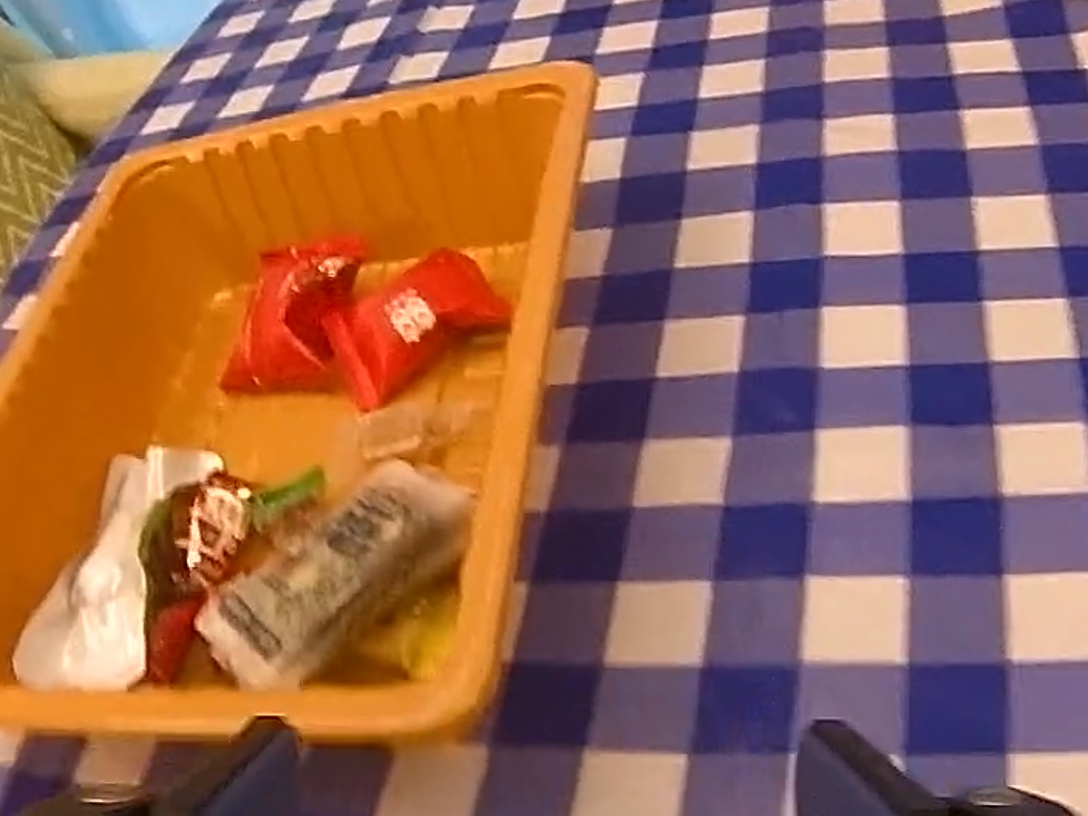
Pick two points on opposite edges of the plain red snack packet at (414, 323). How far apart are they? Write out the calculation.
True span ~ 6.3 cm
Edges: (339, 369), (486, 280)
Span in the image = sqrt((486 - 339)**2 + (369 - 280)**2) = 172 px
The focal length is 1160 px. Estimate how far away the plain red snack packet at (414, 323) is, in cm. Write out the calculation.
Depth = focal length * true span / span in the image = 1160 * 6.3 / 172 = 42.5 cm
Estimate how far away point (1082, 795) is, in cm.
25.6
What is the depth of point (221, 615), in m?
0.328
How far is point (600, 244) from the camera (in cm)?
44.4
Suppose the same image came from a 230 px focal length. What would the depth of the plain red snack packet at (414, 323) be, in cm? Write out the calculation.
Depth = focal length * true span / span in the image = 230 * 6.3 / 172 = 8.4 cm
